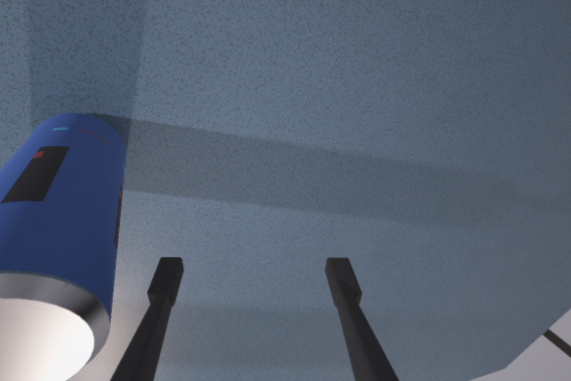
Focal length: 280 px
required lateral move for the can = left
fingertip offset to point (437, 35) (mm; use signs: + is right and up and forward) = 150, 69, 181
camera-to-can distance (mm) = 72
